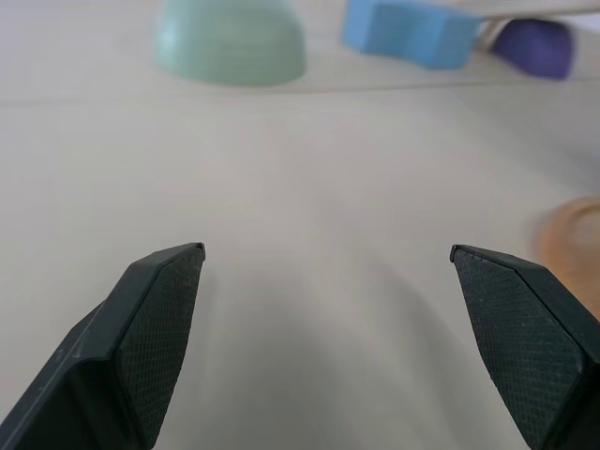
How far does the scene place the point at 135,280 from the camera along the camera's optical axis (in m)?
0.070

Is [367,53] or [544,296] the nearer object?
[544,296]

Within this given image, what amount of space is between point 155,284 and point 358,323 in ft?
0.251

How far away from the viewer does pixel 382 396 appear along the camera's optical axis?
4.32 inches

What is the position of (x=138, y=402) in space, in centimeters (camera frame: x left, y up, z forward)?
(2.7, -3.0, 6.2)

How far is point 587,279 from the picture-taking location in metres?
0.144

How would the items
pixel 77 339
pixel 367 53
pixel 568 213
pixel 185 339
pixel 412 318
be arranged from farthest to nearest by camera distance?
1. pixel 367 53
2. pixel 568 213
3. pixel 412 318
4. pixel 185 339
5. pixel 77 339

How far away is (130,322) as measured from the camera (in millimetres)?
61

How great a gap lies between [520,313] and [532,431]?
0.069 ft

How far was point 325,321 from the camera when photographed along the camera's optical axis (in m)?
0.124

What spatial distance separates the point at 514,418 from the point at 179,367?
2.75 inches

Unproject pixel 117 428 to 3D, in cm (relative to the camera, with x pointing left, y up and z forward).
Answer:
(3.1, -3.4, 6.2)

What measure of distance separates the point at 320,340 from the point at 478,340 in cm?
4.8

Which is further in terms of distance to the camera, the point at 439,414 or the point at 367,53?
the point at 367,53

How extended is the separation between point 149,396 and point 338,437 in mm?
56

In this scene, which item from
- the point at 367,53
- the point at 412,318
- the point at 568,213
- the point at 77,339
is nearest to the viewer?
the point at 77,339

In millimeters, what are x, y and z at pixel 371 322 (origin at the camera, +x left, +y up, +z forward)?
(-25, -33, 127)

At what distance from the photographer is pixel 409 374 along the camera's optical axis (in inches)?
4.54

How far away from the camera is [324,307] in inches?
5.03

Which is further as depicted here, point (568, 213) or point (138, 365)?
point (568, 213)

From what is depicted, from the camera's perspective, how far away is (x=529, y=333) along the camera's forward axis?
0.227 ft

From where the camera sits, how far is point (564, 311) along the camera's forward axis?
6.5 cm

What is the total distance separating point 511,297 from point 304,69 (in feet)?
0.850
